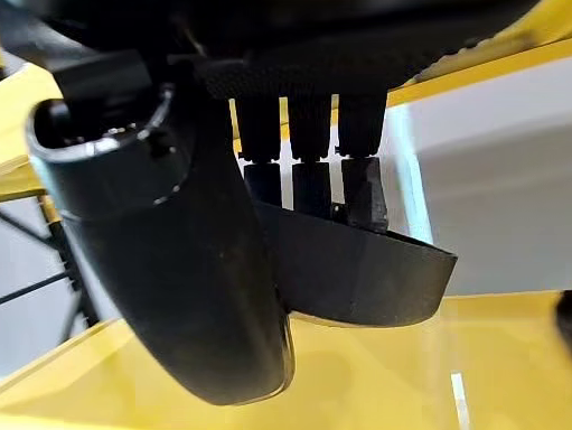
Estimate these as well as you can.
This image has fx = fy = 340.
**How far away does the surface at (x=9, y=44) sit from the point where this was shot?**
2 inches.

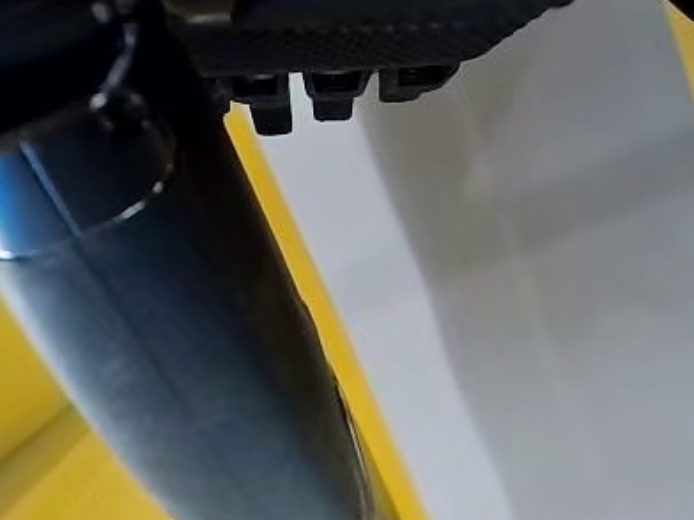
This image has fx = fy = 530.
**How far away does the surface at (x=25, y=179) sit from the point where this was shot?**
2 inches.

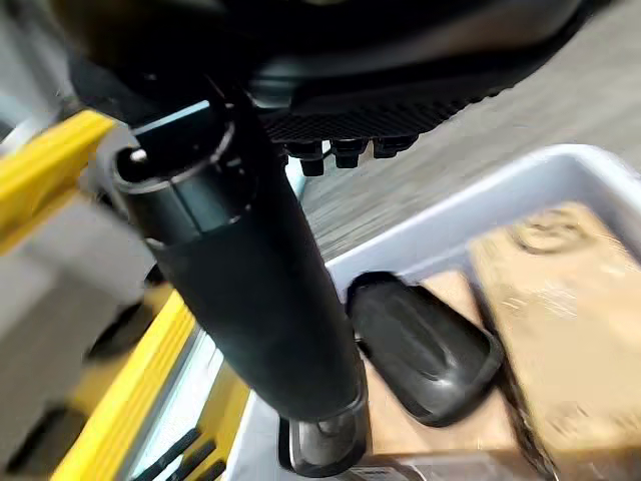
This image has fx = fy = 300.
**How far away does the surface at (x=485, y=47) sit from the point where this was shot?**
2 inches.

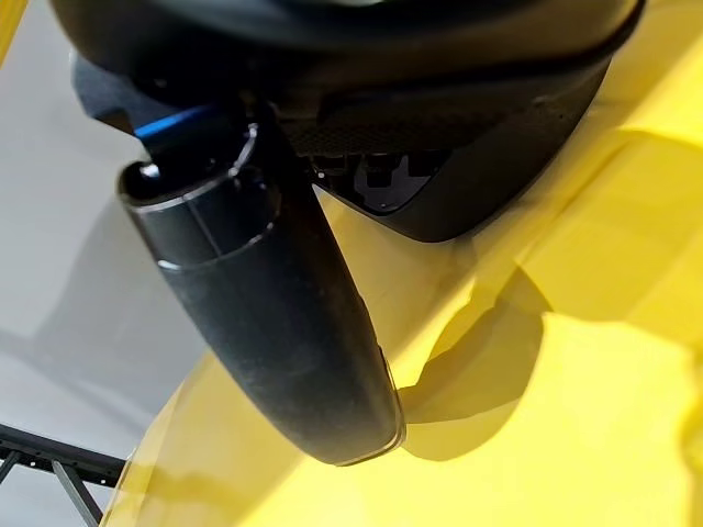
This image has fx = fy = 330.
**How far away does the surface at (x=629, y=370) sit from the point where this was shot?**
3 inches.

